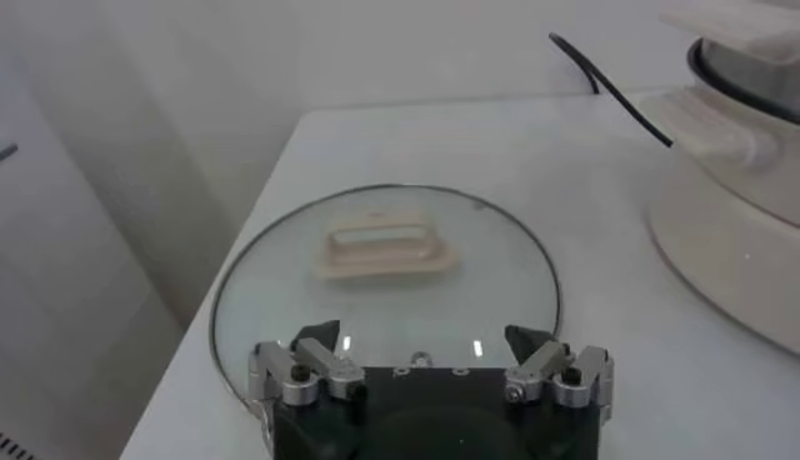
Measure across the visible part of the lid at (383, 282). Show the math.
Actual size ~ 28.0 cm
Edges: (214, 304), (551, 262)
Size in pixels = sqrt((551 - 214)**2 + (304 - 262)**2) = 340 px
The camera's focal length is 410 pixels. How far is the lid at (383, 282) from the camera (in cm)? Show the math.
Depth = focal length * actual size / size in pixels = 410 * 28.0 / 340 = 33.8 cm
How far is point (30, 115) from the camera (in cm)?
48.4
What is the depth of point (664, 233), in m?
0.35
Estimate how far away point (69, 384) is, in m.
0.52
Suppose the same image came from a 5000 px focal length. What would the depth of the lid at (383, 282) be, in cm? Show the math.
Depth = focal length * actual size / size in pixels = 5000 * 28.0 / 340 = 411.8 cm
